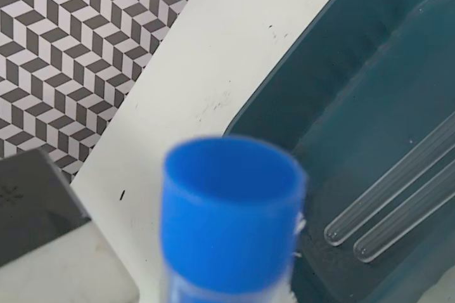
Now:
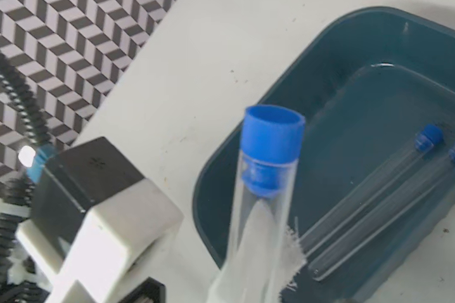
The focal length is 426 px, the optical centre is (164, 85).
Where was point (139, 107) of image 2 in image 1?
[173, 77]
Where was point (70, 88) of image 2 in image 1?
[108, 63]
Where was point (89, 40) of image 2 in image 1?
[125, 11]
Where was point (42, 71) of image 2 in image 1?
[78, 46]
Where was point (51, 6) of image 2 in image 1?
out of view
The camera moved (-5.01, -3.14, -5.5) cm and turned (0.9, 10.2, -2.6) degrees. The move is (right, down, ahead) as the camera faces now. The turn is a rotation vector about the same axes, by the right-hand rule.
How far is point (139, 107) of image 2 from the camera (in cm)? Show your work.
In image 1: (173, 77)
Lens distortion: small
Corrected for the turn = (173, 77) rotated by (-0.9, -10.2, 2.6) degrees = (97, 82)
Shift in x = 97 - 139 = -42 px
Pixels from centre = 97 - 164 = -67 px
Depth = (focal length · move right - pixels from centre · move ahead) / shift = (426 · (-5.01) - (-67) · (-5.5)) / (-42) = (-2134.26 - 368.5) / (-42) = -2502.76 / (-42) = 59.6 cm
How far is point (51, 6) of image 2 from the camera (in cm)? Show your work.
In image 1: out of view, so can't triangulate
Estimated depth ≈ 61.5 cm
